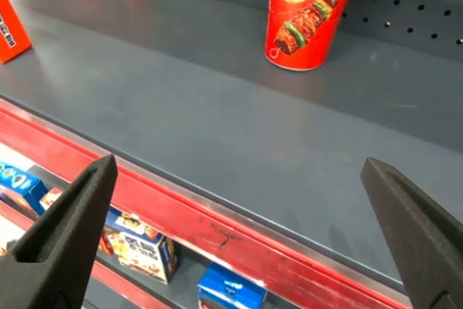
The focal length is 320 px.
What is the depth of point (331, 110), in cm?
33.3
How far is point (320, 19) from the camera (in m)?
0.311
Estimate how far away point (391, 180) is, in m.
0.107
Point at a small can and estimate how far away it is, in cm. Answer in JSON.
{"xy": [303, 20], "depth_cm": 31.4}
